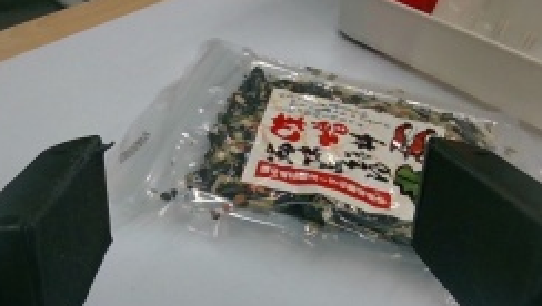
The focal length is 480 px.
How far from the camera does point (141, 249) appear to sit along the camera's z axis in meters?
0.24

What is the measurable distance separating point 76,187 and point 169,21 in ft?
1.21

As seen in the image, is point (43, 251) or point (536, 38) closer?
point (43, 251)

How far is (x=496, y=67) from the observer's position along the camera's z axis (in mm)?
363

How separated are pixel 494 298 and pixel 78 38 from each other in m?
0.38

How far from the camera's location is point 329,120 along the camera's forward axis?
0.32 meters

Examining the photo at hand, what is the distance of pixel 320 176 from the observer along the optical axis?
0.28 m

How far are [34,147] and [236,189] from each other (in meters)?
0.13

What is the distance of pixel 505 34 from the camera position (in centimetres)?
47.1

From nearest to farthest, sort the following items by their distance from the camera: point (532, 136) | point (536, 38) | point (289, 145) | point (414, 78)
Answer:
point (289, 145)
point (532, 136)
point (414, 78)
point (536, 38)

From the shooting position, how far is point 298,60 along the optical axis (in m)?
0.41

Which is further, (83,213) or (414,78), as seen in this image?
(414,78)

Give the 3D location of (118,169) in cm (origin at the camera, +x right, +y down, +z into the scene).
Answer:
(-8.7, 1.0, 26.9)

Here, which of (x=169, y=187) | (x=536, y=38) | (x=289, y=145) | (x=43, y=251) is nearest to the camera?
(x=43, y=251)

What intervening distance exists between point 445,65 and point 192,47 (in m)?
0.20

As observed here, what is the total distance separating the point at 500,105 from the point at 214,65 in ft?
0.71

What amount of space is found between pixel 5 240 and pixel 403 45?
38.1 centimetres

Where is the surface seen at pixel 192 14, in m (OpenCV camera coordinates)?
(-0.072, -0.125, 0.442)

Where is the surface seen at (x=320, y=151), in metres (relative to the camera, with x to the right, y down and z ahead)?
(0.030, 0.000, 0.298)

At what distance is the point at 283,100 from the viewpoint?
0.34 meters

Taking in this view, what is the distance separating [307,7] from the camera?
1.592 feet

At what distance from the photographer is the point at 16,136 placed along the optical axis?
0.960 ft
